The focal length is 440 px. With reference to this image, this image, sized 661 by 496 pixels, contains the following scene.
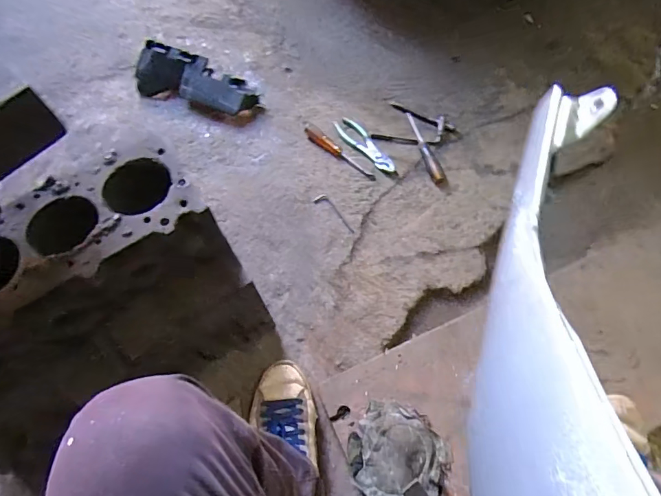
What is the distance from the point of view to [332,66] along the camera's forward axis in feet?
3.858

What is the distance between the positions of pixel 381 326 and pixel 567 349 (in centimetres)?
55.5

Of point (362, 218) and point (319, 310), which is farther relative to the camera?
point (362, 218)

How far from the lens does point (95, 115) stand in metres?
1.100

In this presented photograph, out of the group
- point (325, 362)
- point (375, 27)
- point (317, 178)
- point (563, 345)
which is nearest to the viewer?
point (563, 345)

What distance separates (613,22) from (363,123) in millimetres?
763

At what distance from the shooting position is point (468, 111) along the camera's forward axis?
3.496 feet

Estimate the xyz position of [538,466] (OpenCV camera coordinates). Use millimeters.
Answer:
(118, 124, 248)

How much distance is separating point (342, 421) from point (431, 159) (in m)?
0.585

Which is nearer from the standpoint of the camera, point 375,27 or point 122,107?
point 122,107

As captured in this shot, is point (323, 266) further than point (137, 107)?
No

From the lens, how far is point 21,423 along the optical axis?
2.041ft

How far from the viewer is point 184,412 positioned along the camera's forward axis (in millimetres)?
286

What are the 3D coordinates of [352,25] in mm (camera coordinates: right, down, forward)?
(63, -652, 1278)

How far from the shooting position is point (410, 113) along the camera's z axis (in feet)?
3.473

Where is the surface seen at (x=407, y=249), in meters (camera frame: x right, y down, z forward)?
(0.157, 0.003, 0.885)

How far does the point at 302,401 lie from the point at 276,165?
1.753ft

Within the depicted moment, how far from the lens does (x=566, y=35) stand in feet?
4.000

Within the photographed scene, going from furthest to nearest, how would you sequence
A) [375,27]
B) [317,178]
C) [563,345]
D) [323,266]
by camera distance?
[375,27]
[317,178]
[323,266]
[563,345]

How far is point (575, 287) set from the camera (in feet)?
2.560

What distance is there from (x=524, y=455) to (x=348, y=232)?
665 mm

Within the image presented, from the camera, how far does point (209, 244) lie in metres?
0.583

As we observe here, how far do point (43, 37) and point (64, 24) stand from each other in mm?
78
